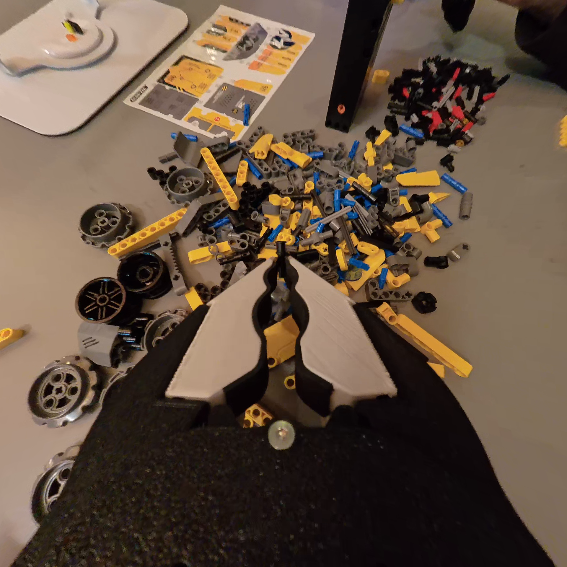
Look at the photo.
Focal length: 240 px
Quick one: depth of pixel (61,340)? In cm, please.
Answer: Around 16.4 cm.
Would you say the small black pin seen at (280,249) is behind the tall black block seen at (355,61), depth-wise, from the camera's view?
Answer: No.
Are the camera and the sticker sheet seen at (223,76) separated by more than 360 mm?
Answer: No.
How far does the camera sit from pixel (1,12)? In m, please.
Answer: Around 0.284 m.
